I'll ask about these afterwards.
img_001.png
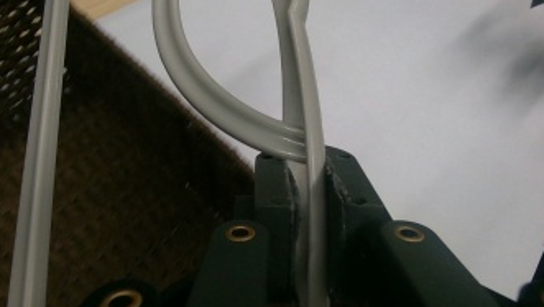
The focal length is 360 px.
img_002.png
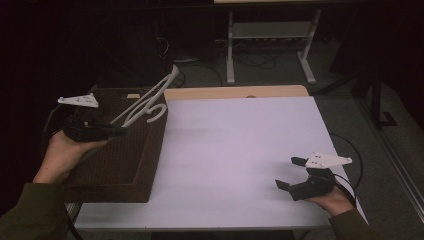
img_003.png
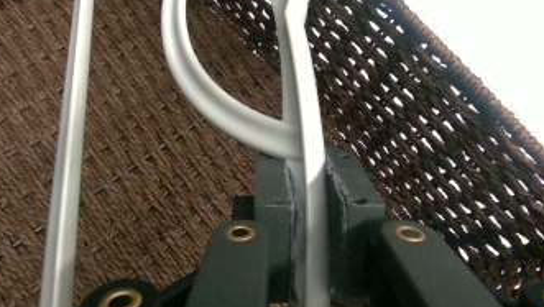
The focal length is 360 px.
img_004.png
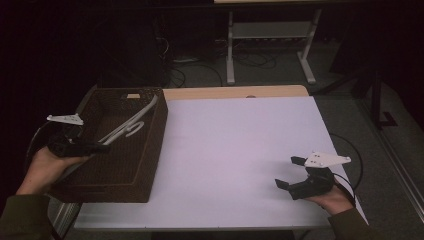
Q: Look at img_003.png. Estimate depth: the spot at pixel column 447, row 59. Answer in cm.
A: about 18.1 cm
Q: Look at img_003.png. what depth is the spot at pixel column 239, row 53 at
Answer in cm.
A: about 27.9 cm
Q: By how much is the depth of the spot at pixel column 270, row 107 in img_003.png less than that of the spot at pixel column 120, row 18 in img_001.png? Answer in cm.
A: 14.4 cm
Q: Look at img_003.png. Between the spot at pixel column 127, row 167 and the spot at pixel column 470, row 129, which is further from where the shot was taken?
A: the spot at pixel column 127, row 167
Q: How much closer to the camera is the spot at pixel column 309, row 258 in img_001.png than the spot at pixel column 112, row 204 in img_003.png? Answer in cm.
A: 13.1 cm
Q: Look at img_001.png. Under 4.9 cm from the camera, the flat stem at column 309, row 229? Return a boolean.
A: false
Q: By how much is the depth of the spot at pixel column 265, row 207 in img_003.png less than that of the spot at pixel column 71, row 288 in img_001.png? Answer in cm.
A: 17.8 cm
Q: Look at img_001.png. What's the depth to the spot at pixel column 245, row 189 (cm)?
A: about 21.6 cm
